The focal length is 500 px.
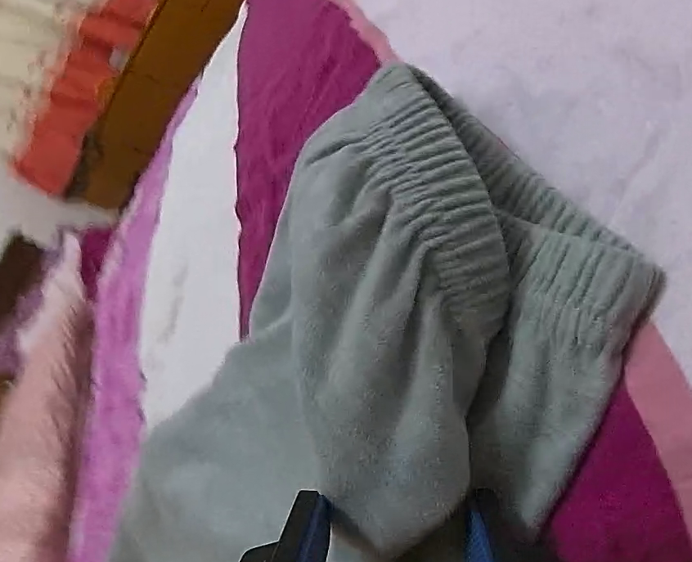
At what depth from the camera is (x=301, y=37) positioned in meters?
0.440

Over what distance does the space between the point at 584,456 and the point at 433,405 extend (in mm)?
35

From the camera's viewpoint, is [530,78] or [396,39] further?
[396,39]

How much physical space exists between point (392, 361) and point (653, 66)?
10.7 cm

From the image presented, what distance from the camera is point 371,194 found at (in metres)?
0.127

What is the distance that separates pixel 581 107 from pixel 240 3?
7.526 ft

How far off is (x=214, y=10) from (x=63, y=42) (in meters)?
0.885

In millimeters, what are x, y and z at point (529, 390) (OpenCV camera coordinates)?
(41, 24, 106)

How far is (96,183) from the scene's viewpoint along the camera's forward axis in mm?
2407

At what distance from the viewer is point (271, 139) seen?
374mm

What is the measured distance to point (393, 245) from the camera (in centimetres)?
12.0

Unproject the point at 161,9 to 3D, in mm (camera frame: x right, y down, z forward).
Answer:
(-850, -1269, 1960)

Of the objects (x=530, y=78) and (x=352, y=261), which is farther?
(x=530, y=78)

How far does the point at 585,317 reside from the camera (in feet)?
0.327

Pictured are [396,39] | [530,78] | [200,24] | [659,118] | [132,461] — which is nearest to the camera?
[659,118]

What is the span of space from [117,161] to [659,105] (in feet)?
8.675

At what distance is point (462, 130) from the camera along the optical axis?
14.6 cm

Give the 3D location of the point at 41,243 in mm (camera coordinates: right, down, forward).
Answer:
(-1455, -242, 2101)

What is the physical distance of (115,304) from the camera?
95.5cm

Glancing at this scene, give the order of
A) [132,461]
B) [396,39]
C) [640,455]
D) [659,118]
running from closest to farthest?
[640,455]
[659,118]
[396,39]
[132,461]

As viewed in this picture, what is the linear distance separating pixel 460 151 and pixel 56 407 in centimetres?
103.7

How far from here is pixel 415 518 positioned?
0.101m
